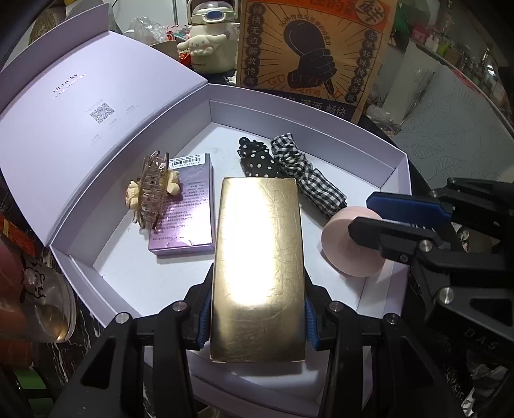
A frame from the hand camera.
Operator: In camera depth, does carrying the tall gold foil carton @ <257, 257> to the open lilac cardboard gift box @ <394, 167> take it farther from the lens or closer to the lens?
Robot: farther
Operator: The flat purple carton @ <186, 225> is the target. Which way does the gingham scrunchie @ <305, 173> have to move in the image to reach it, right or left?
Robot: left
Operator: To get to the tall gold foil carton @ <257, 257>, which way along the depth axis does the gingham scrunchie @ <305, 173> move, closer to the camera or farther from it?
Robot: closer
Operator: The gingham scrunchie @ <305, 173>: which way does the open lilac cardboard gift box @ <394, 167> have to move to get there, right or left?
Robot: left
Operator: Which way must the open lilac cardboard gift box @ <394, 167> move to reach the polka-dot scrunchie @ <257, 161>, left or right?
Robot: left
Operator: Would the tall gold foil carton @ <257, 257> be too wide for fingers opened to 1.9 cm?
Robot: Yes
